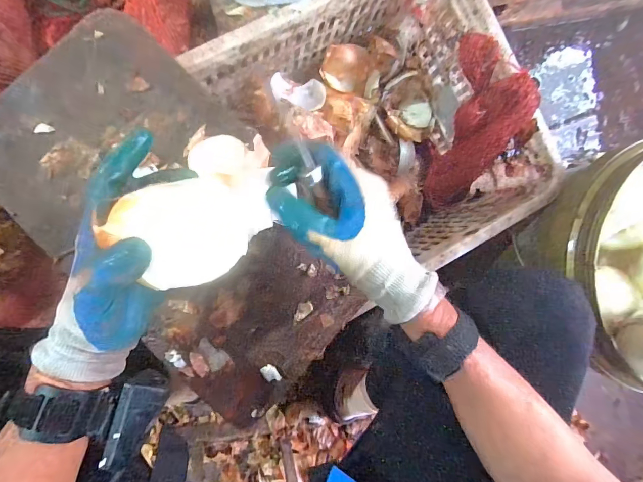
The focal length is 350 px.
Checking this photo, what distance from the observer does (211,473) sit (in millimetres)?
676

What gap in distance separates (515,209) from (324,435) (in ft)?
1.80

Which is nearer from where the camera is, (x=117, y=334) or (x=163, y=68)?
(x=117, y=334)

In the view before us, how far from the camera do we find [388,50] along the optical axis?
0.54m

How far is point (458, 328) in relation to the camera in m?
0.26

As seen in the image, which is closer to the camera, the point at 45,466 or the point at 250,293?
the point at 45,466

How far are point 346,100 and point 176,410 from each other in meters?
0.64

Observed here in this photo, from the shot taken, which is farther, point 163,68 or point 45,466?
point 163,68

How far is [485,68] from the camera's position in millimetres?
440

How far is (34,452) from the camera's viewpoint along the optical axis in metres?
0.24

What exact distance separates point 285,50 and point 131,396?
0.44 metres

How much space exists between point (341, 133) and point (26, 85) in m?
0.36

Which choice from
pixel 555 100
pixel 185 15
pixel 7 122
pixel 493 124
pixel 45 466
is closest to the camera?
pixel 45 466

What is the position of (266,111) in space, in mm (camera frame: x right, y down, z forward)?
(-78, -184, 491)

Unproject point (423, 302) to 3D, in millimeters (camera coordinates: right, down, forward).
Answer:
(78, 47, 262)

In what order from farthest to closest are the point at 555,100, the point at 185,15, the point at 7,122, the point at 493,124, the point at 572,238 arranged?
the point at 555,100
the point at 185,15
the point at 493,124
the point at 572,238
the point at 7,122

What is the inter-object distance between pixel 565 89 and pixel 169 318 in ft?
3.13

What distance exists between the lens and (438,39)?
0.52 metres

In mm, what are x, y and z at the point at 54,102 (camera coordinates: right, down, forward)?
(-270, -140, 350)

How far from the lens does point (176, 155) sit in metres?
0.37

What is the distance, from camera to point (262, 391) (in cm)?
38.6

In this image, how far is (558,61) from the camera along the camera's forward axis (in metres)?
0.81

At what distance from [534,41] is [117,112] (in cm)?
90.7
